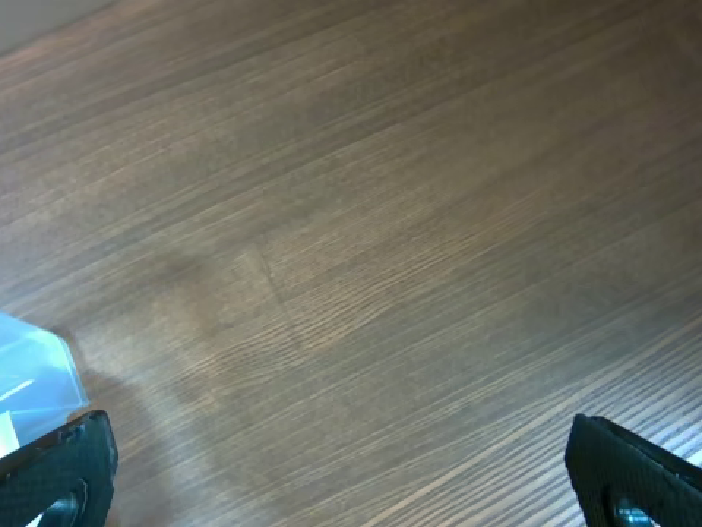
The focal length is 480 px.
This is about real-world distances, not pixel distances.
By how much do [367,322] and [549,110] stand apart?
244 mm

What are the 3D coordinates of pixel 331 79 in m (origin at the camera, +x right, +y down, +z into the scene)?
(-0.018, -0.167, 0.430)

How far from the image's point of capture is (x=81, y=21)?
0.460m

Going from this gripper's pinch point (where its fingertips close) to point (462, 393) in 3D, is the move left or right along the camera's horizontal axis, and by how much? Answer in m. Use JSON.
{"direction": "right", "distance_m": 0.082}

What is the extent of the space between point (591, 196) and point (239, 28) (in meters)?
0.354

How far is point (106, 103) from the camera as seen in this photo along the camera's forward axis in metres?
0.432

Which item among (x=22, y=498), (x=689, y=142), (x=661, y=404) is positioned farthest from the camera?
(x=689, y=142)

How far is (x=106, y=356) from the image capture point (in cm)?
36.7

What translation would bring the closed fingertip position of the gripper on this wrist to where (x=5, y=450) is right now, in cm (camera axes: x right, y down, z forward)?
(-18.5, 6.5, 15.6)

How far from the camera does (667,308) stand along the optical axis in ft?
1.175

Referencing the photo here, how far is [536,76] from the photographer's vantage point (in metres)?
0.421

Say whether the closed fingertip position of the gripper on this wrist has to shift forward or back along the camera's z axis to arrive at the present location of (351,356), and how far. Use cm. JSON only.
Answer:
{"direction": "forward", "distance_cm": 26.4}

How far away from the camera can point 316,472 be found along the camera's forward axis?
1.105 ft

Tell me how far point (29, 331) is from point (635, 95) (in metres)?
0.522

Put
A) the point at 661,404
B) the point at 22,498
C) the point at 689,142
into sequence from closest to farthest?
1. the point at 22,498
2. the point at 661,404
3. the point at 689,142

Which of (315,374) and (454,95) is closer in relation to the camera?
(315,374)

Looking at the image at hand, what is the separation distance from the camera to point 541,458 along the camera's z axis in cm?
33.3

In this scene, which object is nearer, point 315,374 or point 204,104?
point 315,374

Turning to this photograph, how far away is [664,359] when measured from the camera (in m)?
0.348

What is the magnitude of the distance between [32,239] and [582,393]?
0.455 m

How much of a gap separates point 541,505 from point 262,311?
0.799 ft

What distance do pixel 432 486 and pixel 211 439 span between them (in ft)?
0.531

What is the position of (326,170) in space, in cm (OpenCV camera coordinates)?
(-2.0, -7.9, 40.4)

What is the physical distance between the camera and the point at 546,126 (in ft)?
1.333

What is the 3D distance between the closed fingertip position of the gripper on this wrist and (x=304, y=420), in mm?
267

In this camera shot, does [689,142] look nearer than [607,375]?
No

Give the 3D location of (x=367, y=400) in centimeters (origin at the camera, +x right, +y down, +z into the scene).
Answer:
(1.2, 10.1, 34.9)
